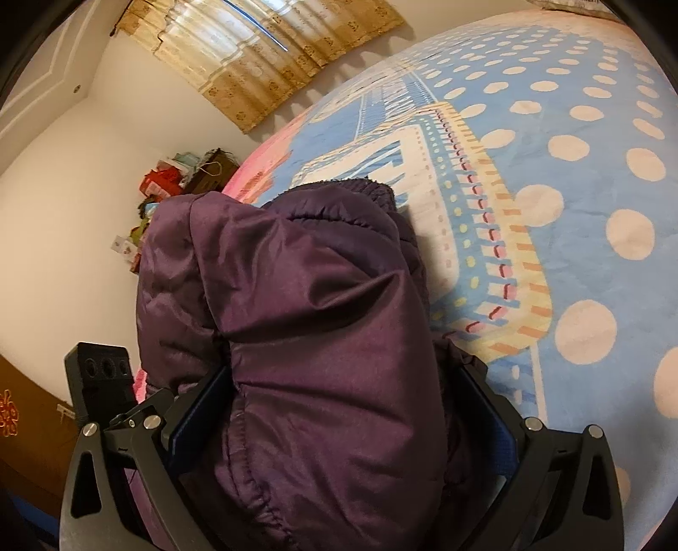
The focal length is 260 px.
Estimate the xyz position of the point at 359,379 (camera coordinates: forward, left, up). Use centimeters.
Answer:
(6.6, -0.5, -2.4)

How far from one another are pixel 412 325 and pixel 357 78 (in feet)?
2.82

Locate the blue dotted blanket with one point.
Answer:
[572, 169]

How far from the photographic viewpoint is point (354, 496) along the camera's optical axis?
0.169 ft

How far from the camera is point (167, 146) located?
4.969ft

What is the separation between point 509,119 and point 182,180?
1972 millimetres

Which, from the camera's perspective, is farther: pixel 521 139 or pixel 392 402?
pixel 521 139

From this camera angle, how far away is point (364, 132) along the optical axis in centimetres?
27.6

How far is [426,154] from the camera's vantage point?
170 millimetres

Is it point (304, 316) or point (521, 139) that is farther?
point (521, 139)

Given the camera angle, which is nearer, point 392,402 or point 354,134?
point 392,402

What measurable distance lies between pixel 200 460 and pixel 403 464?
6.8cm

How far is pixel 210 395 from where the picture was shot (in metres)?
0.08

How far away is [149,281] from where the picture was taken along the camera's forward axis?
0.307ft

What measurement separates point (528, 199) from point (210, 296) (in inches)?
5.96

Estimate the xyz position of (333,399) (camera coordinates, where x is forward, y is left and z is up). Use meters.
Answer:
(0.068, 0.002, -0.031)

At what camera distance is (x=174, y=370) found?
0.313ft

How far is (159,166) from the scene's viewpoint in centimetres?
138.2
